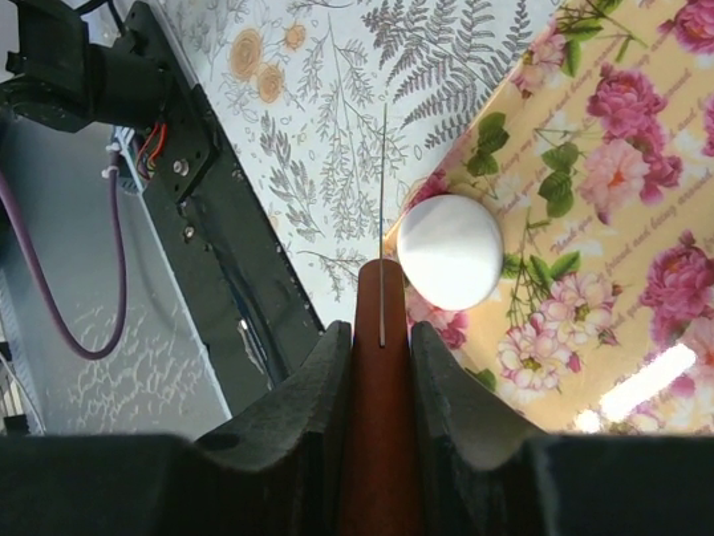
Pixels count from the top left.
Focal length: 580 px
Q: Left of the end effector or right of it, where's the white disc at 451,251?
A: Right.
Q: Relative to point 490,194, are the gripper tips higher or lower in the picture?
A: Lower.
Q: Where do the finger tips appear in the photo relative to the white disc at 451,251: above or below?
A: Below.
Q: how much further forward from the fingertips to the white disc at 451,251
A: 12.1 centimetres.
